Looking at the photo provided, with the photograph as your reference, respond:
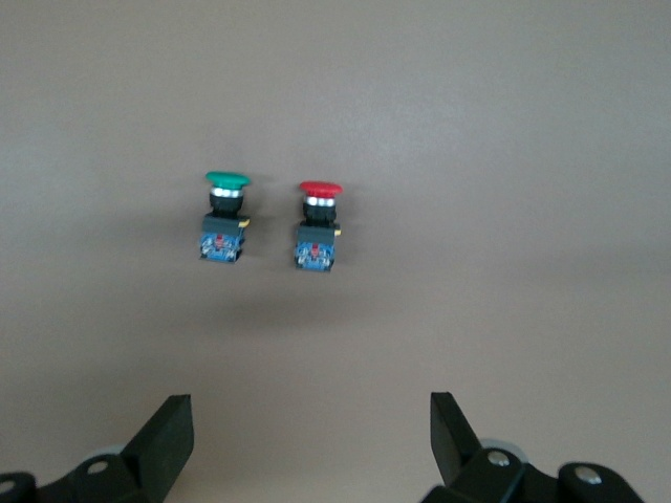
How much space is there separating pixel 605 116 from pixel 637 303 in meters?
0.190

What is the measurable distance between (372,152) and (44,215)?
0.316m

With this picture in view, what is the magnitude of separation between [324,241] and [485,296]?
6.83 inches

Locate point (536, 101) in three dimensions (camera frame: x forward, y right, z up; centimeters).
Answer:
(36.6, 18.0, 13.8)

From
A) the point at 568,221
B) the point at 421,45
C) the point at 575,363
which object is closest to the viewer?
the point at 421,45

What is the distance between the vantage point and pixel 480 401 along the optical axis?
0.429 m

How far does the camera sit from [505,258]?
1.302 ft

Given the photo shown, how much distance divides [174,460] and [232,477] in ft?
1.198

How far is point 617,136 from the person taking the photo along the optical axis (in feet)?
1.225

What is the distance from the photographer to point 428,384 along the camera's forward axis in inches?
16.69

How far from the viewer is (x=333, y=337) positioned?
16.22 inches

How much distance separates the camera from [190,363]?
1.364 ft

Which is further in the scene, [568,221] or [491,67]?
[568,221]

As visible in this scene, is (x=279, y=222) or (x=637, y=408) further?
(x=637, y=408)

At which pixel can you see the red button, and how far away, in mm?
[317,224], 368 mm

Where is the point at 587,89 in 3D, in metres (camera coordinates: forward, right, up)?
(0.364, 0.226, 0.148)

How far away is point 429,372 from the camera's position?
421 mm

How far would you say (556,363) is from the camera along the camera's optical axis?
1.382 ft
